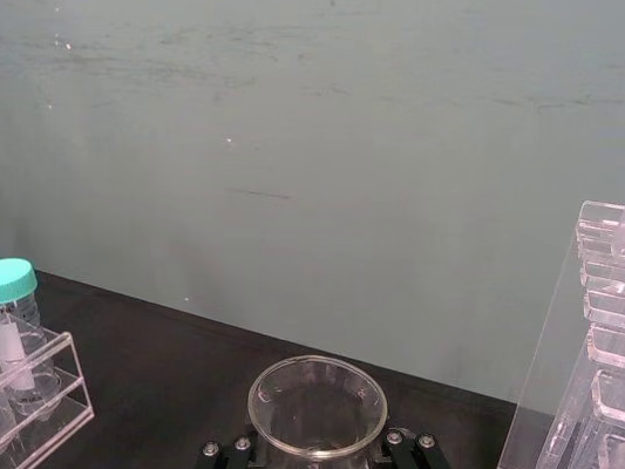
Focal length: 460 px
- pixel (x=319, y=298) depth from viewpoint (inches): 33.2
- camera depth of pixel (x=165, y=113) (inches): 31.0
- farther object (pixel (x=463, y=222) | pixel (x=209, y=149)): pixel (x=209, y=149)
